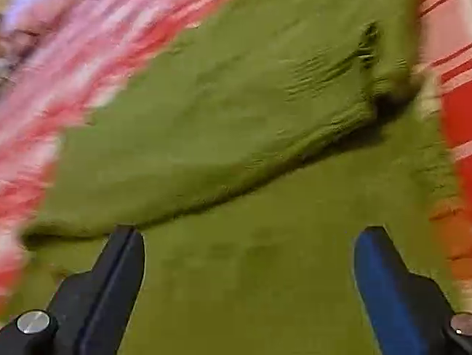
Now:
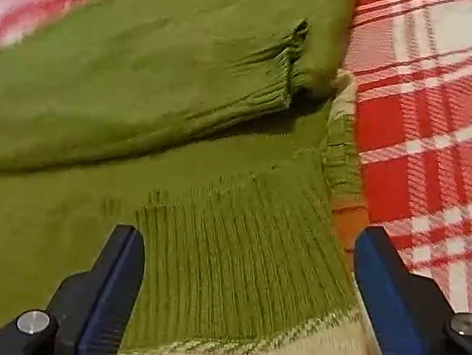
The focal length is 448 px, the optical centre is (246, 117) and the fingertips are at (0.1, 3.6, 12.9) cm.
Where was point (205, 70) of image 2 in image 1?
[287, 95]
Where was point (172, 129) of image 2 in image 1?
[267, 162]
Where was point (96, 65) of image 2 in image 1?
[185, 110]
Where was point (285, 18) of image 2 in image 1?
[353, 24]
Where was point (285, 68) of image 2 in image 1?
[363, 76]
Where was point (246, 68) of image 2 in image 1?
[327, 85]
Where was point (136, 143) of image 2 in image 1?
[235, 183]
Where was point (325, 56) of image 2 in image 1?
[400, 54]
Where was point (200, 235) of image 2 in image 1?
[306, 266]
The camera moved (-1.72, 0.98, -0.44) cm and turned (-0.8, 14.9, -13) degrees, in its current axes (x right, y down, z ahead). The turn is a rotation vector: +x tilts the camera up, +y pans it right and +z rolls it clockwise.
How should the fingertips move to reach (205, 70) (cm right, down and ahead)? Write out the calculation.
Same point in image 1: (287, 95)
Lens distortion: small
Without the rotation = (287, 95) rotated by (0.8, -14.9, 13) degrees = (175, 85)
Parallax in x = 175 - 205 = -30 px
Pixels from centre = 175 - 246 = -71 px
Depth = (focal length × move right - pixels from centre × move ahead) / parallax = (448 × (-1.72) - (-71) × (-0.44)) / (-30) = (-770.56 - 31.24) / (-30) = -801.8 / (-30) = 26.7 cm
Right of the camera = (x - centre x) × depth / focal length = (205 - 246) × 26.7 / 448 = -2.4 cm
Down from the camera = (y - centre y) × depth / focal length = (70 - 117) × 26.7 / 448 = -2.8 cm
From the fingertips = (right, down, depth) - fingertips = (-2.4, -2.8, 26.7) - (0.1, 3.6, 12.9) = (-2.5, -6.4, 13.8) cm
Between the fingers? no
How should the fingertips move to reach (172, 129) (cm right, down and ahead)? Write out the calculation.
Same point in image 1: (267, 162)
Lens distortion: small
Without the rotation = (267, 162) rotated by (0.8, -14.9, 13) degrees = (140, 147)
Parallax in x = 140 - 172 = -32 px
Pixels from centre = 140 - 246 = -106 px
Depth = (focal length × move right - pixels from centre × move ahead) / parallax = (448 × (-1.72) - (-106) × (-0.44)) / (-32) = (-770.56 - 46.64) / (-32) = -817.2 / (-32) = 25.5 cm
Right of the camera = (x - centre x) × depth / focal length = (172 - 246) × 25.5 / 448 = -4.2 cm
Down from the camera = (y - centre y) × depth / focal length = (129 - 117) × 25.5 / 448 = 0.7 cm
From the fingertips = (right, down, depth) - fingertips = (-4.2, 0.7, 25.5) - (0.1, 3.6, 12.9) = (-4.3, -2.9, 12.6) cm
Between the fingers? no
